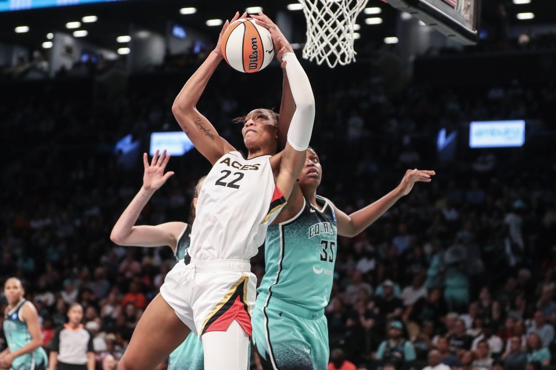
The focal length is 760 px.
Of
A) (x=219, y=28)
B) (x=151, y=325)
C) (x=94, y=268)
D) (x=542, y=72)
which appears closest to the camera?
(x=151, y=325)

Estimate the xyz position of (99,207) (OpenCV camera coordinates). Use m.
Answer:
(-4.75, 0.61, 20.14)

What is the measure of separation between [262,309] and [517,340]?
253 inches

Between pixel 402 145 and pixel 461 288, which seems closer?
pixel 461 288

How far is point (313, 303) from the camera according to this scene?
521cm

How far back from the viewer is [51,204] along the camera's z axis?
20.5 m

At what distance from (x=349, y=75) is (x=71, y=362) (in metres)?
15.5

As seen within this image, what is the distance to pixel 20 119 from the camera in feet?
84.2

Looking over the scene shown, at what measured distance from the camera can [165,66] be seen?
2605cm

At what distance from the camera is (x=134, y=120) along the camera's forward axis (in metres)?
23.8

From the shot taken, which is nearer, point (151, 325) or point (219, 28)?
point (151, 325)

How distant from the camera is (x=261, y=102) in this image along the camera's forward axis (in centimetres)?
2303

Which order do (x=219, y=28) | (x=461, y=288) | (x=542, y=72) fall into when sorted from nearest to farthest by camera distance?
(x=461, y=288)
(x=542, y=72)
(x=219, y=28)

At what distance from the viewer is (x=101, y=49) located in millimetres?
31875

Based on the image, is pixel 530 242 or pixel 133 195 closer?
pixel 530 242

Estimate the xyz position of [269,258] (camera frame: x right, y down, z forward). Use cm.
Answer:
(-6, 52, 537)

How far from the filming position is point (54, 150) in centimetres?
2295

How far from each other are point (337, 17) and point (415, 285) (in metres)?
7.67

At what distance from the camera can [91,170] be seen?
21.9m

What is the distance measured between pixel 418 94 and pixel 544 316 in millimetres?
10221

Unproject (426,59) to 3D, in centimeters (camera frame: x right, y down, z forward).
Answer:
(446, -377, 2262)

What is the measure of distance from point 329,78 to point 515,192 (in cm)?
933

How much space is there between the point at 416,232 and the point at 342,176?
326 cm
